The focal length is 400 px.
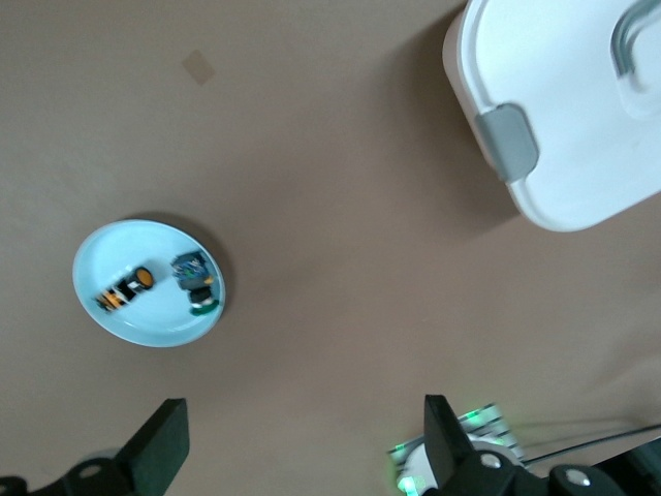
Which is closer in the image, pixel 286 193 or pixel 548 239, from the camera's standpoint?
pixel 286 193

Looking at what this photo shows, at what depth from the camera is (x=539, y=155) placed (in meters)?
0.335

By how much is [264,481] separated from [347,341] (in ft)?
1.081

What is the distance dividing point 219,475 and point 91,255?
1.453ft

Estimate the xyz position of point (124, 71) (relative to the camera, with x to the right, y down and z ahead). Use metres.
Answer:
(-0.225, -0.194, 0.426)

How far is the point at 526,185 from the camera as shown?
0.345 meters

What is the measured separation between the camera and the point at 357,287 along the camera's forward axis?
554mm

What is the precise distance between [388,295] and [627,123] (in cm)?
33.1

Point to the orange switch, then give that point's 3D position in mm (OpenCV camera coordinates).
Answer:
(126, 292), at (-258, 50, 496)

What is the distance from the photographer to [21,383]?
1.929 feet

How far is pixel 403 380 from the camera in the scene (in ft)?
2.063

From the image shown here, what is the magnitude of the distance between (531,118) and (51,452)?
82.2cm

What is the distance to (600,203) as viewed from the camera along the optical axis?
35.7 cm

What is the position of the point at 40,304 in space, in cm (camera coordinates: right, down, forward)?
(-39.6, 7.0, 53.6)

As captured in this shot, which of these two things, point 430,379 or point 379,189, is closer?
point 379,189

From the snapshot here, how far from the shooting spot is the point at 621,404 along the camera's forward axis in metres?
0.681

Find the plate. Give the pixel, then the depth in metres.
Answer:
[113,316], 0.544 metres

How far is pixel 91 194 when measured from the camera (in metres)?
0.479

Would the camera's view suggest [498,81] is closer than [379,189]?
Yes
